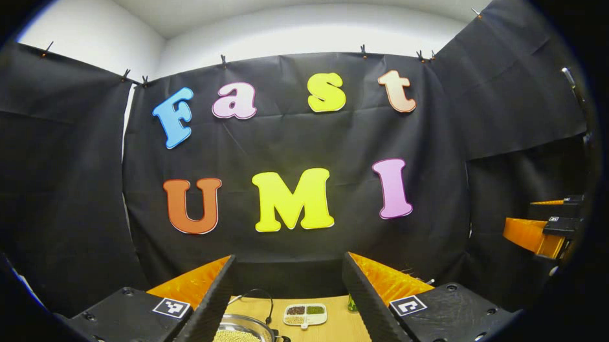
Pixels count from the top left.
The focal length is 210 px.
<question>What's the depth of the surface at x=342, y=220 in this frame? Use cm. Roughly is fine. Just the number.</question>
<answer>80</answer>
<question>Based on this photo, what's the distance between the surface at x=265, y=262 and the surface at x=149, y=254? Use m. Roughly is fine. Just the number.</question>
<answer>0.62</answer>
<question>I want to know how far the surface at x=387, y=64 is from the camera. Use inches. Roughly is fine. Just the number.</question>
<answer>35</answer>
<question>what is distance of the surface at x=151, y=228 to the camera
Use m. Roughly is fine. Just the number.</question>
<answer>0.78</answer>
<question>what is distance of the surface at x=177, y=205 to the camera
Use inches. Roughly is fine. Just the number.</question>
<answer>32</answer>
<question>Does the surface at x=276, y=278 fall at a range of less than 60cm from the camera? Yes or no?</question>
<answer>no</answer>
